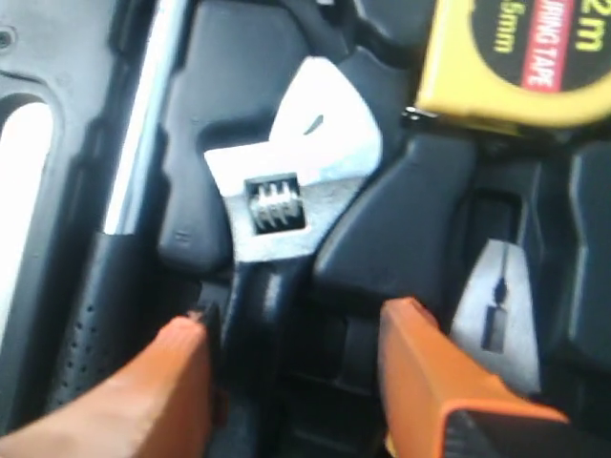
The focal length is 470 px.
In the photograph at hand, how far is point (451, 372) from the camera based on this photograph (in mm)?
83

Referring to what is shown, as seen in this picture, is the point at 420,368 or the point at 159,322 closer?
the point at 420,368

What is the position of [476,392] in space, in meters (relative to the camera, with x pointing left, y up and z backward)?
(-0.028, -0.030, -0.077)

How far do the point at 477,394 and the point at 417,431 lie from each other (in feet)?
0.067

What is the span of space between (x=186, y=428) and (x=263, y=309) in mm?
35

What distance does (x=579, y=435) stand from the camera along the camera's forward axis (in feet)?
0.213

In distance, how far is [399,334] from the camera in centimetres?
10.1

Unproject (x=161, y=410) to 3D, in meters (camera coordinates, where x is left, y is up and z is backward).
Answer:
(0.022, -0.032, -0.073)

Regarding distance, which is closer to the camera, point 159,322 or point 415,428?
point 415,428

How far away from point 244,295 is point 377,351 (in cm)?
4.1

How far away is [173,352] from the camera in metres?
0.088

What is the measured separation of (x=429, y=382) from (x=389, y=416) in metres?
0.032

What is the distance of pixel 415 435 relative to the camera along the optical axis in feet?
0.301

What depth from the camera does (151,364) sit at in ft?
0.274

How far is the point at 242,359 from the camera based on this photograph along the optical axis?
0.119 metres

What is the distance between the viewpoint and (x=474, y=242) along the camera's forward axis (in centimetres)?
12.4
